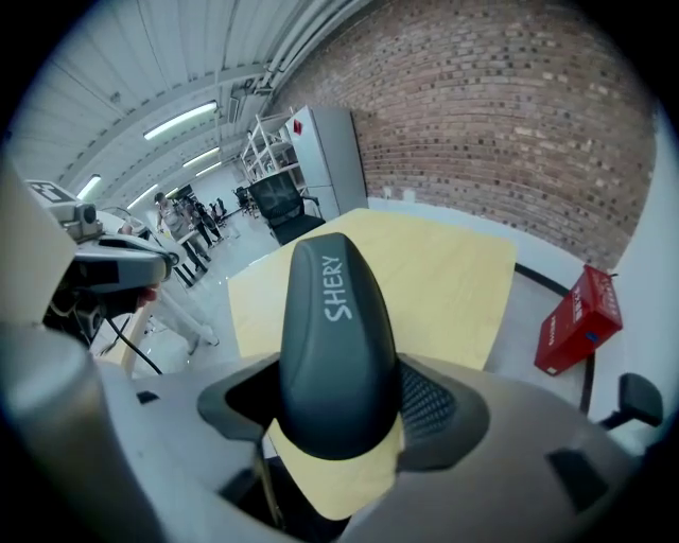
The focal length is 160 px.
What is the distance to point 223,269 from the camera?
93.56 inches

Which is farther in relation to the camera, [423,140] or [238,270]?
[238,270]

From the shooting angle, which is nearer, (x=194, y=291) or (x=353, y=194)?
(x=353, y=194)

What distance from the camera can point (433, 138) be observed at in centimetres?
100.5

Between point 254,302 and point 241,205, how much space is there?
20.066 ft

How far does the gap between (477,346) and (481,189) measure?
1470 mm

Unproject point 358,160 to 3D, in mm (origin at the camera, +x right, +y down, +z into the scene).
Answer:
(198, -1363, 1678)

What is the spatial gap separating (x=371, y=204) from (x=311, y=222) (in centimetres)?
99.5

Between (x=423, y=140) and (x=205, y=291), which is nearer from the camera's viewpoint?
(x=423, y=140)

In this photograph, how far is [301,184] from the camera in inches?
125.09

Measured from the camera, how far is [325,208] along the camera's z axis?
1917mm

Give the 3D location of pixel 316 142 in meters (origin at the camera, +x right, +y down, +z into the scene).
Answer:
(-0.241, -1.289, 1.300)

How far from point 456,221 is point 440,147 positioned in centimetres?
68.2

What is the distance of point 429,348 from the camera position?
18.7cm

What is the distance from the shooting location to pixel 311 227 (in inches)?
56.38

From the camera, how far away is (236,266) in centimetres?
232.5

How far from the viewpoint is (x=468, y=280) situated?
0.817 feet
